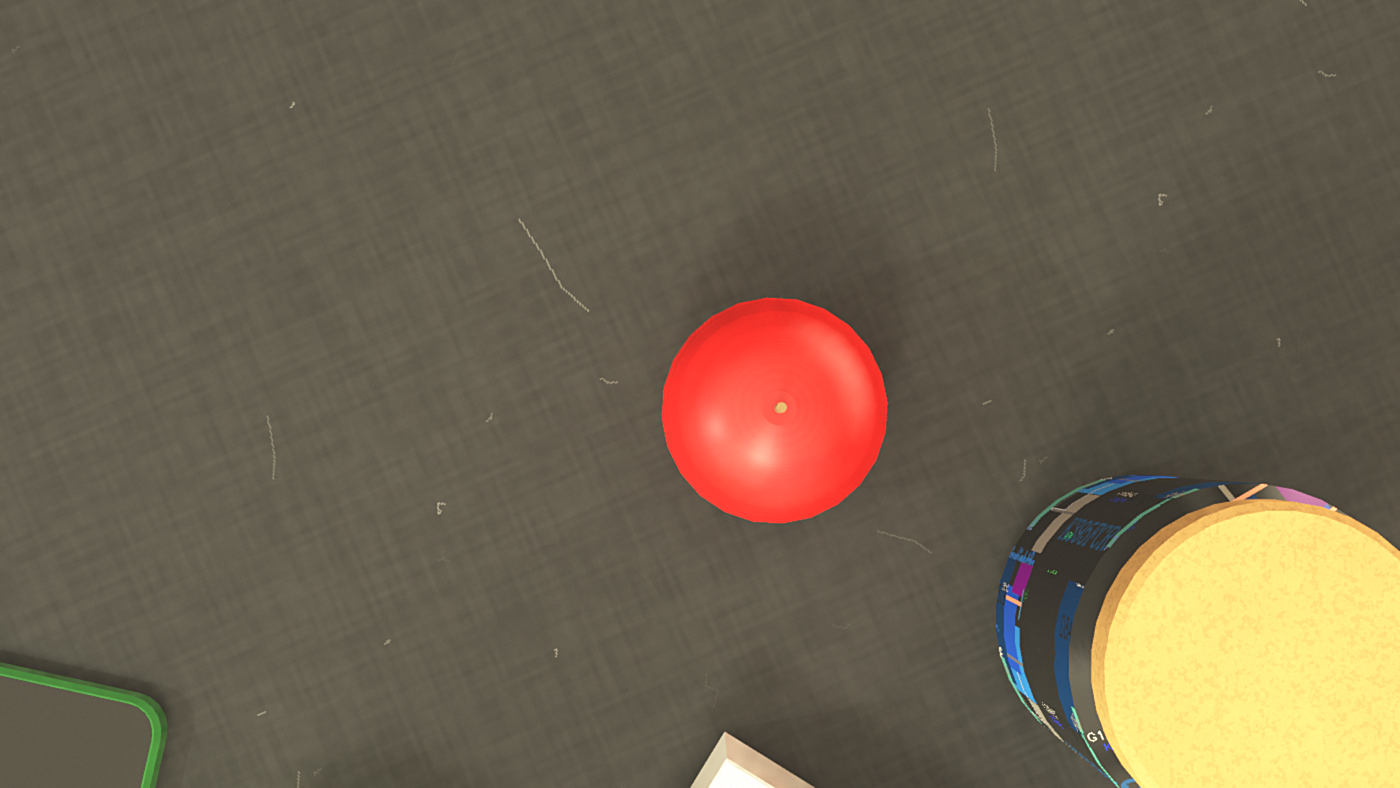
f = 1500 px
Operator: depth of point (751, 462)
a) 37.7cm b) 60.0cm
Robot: a
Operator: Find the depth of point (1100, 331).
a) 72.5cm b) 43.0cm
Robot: b
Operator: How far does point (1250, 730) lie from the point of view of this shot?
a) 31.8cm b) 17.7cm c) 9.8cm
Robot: a
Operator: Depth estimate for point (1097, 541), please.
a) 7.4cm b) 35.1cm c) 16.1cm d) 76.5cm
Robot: b
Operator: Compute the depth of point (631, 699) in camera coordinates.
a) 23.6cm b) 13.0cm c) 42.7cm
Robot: c
